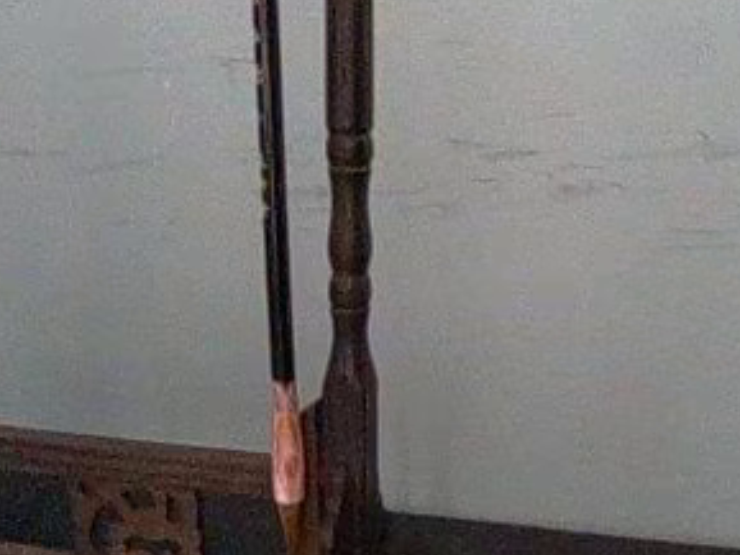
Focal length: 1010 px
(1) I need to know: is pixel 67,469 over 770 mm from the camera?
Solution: no
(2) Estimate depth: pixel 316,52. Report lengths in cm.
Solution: 46.4 cm
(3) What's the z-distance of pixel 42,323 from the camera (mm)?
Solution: 549 mm
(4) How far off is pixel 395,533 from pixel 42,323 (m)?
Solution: 0.221 m
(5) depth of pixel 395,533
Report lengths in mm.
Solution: 481 mm
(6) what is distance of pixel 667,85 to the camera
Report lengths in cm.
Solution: 42.0 cm
